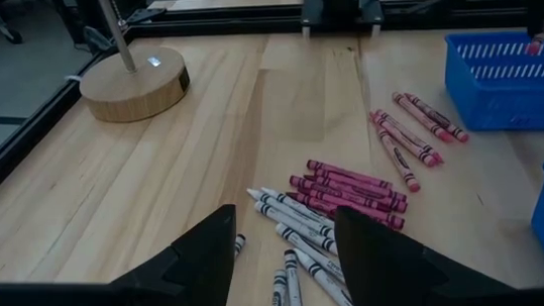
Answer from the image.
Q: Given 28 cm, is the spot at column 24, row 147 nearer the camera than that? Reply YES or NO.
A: NO
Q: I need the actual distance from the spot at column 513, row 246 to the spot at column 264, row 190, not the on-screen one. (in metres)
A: roughly 0.197 m
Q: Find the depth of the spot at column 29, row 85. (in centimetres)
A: Roughly 226.7 cm from the viewpoint.
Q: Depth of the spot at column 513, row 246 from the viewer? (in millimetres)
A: Its depth is about 247 mm.
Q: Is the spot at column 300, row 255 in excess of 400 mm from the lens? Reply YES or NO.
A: NO
